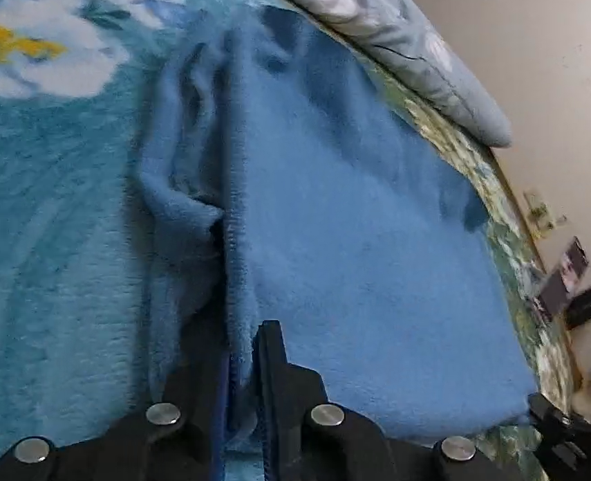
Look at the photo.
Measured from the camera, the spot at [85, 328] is 113 millimetres away.
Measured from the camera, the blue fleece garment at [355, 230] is 215 millimetres away.
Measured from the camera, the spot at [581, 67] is 1700 millimetres away.
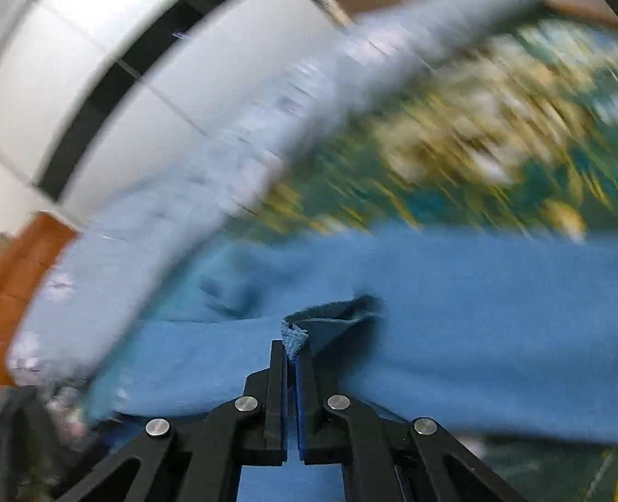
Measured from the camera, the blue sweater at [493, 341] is 106 millimetres away.
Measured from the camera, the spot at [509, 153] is 168 millimetres away.
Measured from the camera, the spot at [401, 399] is 117 millimetres away.
